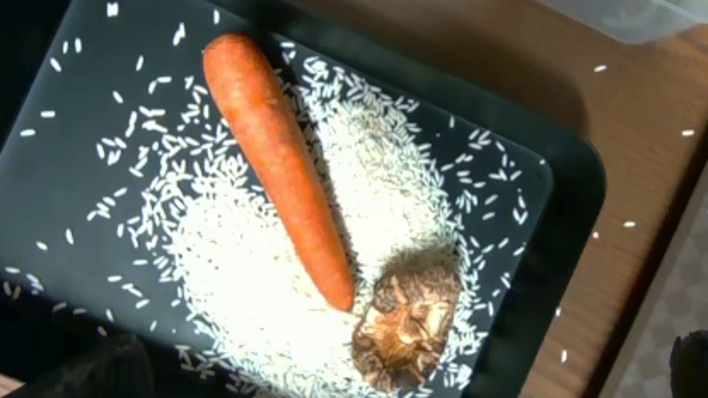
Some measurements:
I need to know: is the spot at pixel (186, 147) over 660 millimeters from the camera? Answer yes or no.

no

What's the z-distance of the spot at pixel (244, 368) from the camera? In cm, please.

27.9 centimeters from the camera.

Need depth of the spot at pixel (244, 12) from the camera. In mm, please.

Approximately 260 millimeters.

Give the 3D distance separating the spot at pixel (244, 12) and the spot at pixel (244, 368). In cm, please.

Roughly 16.9 centimeters in a straight line.

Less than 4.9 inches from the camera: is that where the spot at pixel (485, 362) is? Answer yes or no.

no

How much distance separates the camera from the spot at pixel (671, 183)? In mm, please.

Estimated at 273 millimeters.

